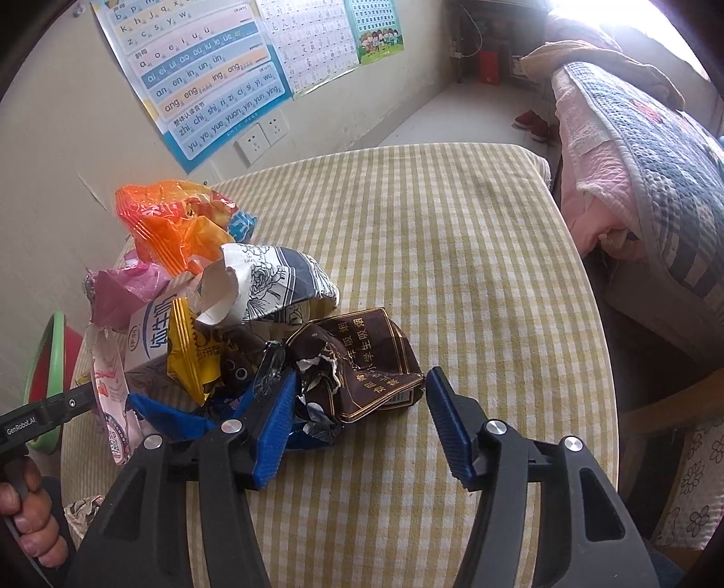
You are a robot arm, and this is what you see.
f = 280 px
the spot at [154, 215] camera distance (cm) = 11.5
depth at the spot at [516, 468] (cm) = 5.4
the spot at [585, 324] z distance from camera (cm) = 12.5
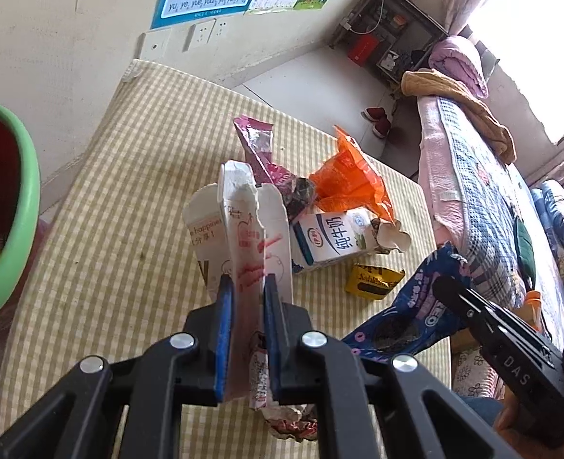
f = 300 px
the spot at [353, 150] camera distance (cm) = 28.7
depth at the spot at [363, 127] (cm) = 154.2
the spot at [18, 347] z distance from camera (cm) = 14.5
